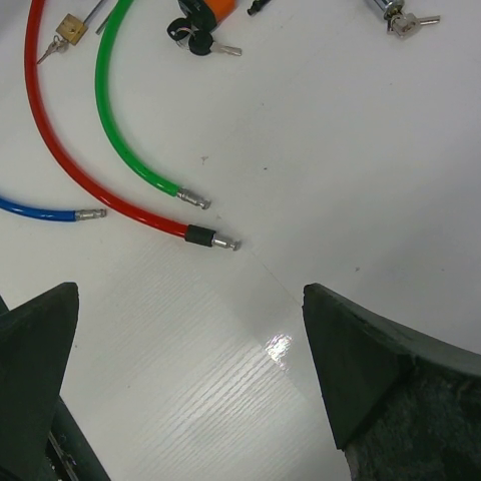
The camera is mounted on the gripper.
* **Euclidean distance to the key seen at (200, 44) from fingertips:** 32.6 centimetres
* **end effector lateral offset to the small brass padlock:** left: 14.0 centimetres
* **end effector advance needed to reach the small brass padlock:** 39.8 centimetres
